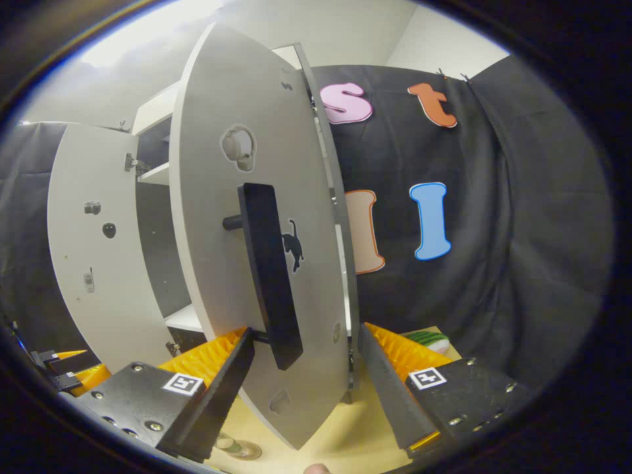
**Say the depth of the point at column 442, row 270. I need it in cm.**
64.3 centimeters

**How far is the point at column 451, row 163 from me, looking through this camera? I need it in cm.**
59.8 centimeters

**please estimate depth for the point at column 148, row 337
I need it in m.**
0.333 meters

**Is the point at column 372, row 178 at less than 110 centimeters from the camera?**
Yes

